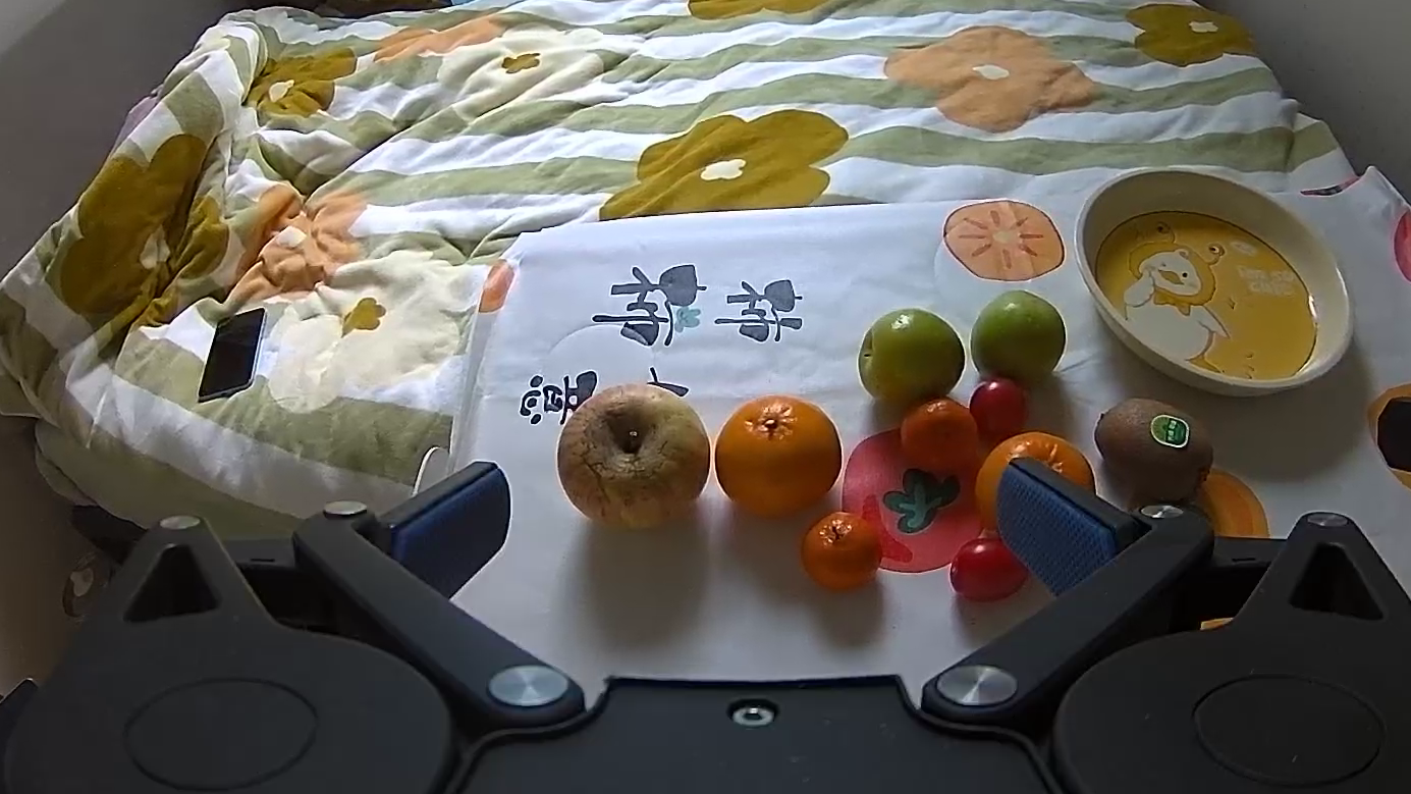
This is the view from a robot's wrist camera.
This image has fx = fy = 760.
Rotating the image by a half turn, which half holds the kiwi, left or right? Answer: left
Does dragging the kiwi rightward take it away from the middle of the image? Answer: yes
